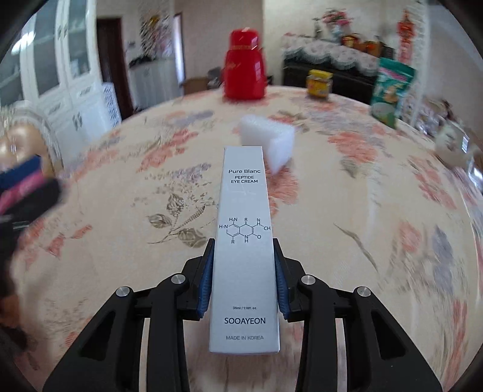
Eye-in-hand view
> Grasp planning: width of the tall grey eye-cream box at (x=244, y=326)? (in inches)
1.3 inches
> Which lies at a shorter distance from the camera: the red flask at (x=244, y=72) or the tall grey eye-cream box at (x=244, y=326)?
the tall grey eye-cream box
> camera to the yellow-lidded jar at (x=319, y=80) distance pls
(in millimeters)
508 millimeters
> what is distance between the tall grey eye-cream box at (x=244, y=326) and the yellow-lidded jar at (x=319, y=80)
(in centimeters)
69.1 centimeters
